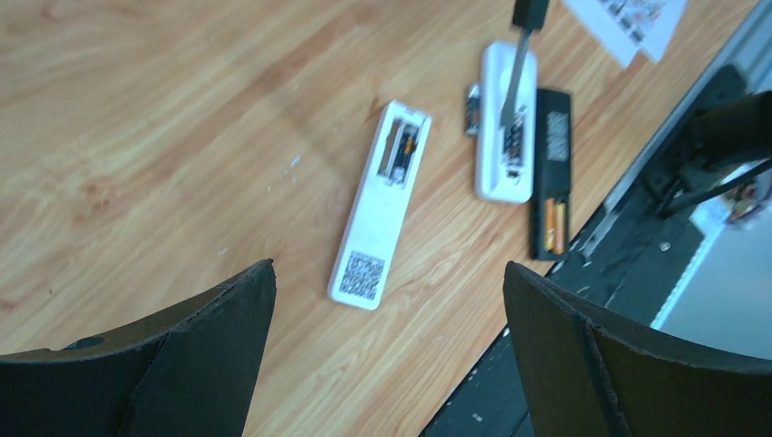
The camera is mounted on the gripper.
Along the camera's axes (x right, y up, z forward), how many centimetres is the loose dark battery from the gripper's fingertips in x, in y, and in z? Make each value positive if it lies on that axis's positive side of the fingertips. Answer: [6.7, 11.1, 17.4]
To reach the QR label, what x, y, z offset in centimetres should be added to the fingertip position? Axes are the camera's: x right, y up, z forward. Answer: [-2.0, -2.0, 12.1]
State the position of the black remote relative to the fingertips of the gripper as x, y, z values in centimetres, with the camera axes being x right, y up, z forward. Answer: [14.0, 7.5, 18.8]
